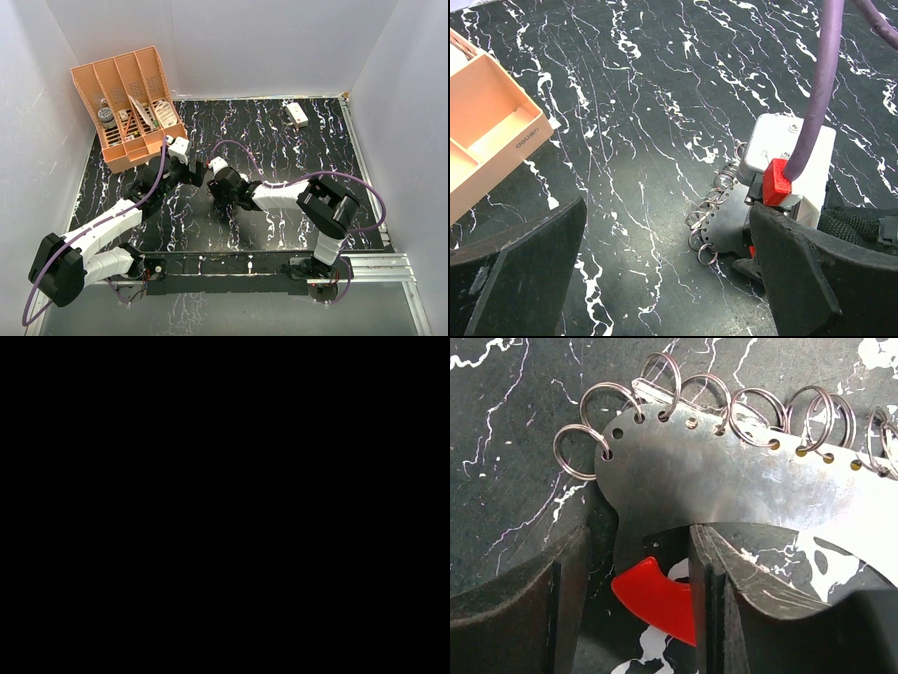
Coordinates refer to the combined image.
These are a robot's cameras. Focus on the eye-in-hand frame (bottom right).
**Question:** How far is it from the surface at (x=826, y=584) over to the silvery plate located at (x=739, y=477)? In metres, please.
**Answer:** 0.055

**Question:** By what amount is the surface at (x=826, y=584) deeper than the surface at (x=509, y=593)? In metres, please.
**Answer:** 0.078

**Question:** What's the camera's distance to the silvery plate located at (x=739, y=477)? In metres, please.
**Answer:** 0.148

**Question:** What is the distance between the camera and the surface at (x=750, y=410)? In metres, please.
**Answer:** 0.147

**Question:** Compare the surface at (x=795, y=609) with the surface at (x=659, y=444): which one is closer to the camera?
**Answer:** surface at (x=795, y=609)

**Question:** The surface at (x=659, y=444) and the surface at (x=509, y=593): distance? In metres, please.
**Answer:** 0.084

